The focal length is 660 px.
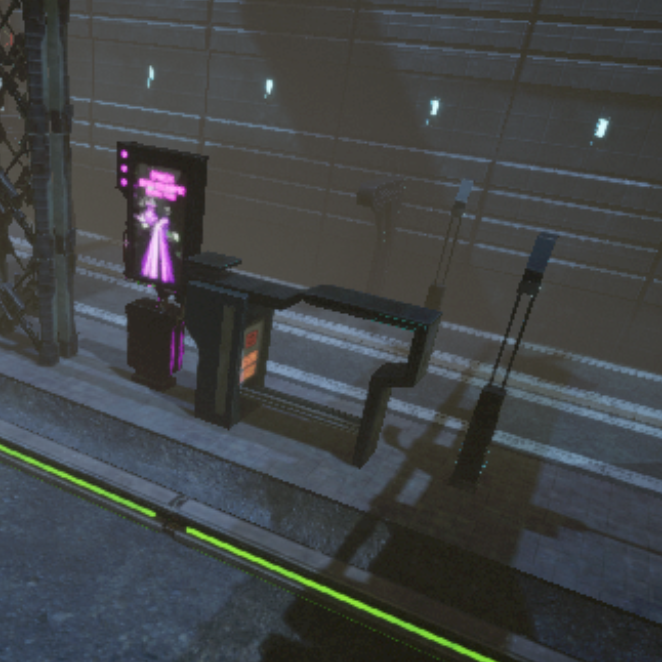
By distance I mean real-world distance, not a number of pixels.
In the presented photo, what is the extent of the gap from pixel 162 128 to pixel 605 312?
1945cm

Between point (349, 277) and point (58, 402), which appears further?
point (349, 277)

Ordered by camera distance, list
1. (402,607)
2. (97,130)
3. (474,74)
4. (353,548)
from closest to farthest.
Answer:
(402,607)
(353,548)
(474,74)
(97,130)

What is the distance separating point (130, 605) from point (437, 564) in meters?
6.27

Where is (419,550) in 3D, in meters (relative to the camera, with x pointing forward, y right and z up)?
(13.47, 1.80, -4.60)

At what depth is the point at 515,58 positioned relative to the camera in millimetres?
24731

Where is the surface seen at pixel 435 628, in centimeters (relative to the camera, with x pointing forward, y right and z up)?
(1155, 189, -541)

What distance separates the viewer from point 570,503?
51.7ft

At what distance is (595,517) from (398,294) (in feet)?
47.2

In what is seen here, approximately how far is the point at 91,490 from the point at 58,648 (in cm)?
461

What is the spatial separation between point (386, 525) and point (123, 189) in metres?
10.3

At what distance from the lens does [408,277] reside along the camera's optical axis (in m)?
27.9

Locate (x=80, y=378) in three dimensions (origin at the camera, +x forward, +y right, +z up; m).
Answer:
(17.62, -7.02, -1.31)

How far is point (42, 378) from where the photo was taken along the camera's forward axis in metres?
17.2

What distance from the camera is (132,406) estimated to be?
16.5 metres

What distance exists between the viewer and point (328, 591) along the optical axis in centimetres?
1248

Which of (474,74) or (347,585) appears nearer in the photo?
(347,585)

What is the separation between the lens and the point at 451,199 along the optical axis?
2642cm

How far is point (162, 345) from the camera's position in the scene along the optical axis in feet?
56.4

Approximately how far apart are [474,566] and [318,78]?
66.6 feet

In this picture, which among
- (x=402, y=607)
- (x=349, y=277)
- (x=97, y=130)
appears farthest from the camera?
(x=97, y=130)

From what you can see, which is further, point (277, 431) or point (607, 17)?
point (607, 17)

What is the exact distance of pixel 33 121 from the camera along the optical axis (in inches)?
626
